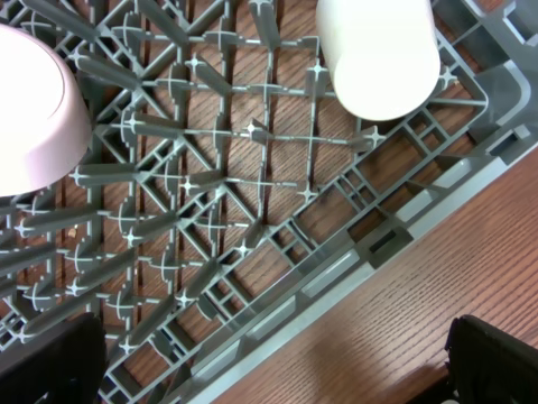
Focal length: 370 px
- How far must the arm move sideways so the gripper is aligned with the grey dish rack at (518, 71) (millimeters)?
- Right by 156 mm
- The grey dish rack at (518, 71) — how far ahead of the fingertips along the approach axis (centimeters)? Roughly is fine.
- About 18 cm
